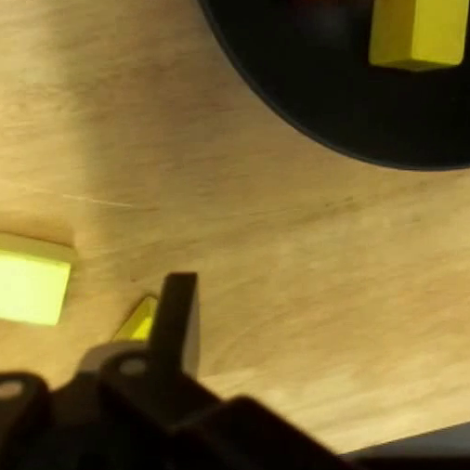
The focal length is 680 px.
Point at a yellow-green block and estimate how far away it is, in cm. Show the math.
Position in the image: (423, 9)
Endpoints: (373, 21), (465, 31)
Apparent size = sqrt((465 - 373)^2 + (31 - 21)^2) = 93 px
True size ≈ 3.4 cm
Distance from the camera = focal length * true size / apparent size = 680 * 3.4 / 93 = 24.9 cm
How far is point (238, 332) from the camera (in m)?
0.319
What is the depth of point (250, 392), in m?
0.336
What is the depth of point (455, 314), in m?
0.335
